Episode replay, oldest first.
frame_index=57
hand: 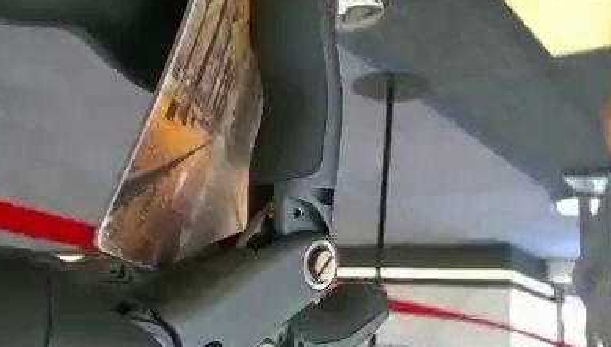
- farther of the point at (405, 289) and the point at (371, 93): The point at (405, 289)
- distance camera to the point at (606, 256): 3.54 m
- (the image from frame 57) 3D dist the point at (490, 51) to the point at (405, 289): 3.78 m
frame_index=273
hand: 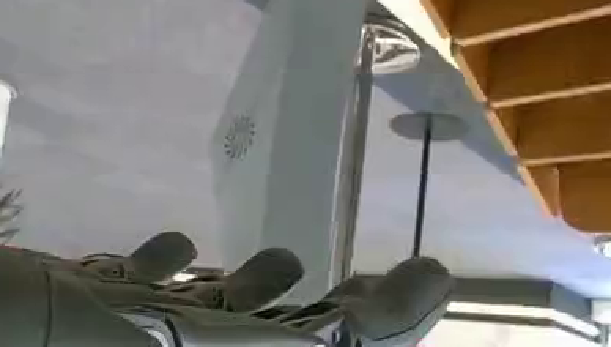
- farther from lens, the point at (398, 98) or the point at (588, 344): The point at (588, 344)
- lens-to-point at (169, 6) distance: 1.97 m
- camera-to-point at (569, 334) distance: 5.48 m
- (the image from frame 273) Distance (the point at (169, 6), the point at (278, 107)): 0.80 m
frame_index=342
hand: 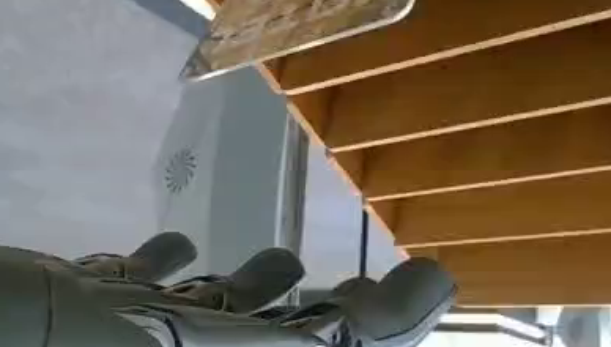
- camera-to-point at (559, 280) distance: 0.25 m
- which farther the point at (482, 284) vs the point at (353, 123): The point at (482, 284)
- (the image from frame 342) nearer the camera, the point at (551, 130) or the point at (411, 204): The point at (551, 130)
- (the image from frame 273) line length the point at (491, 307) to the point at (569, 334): 0.59 m
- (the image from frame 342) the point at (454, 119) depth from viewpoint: 0.20 m
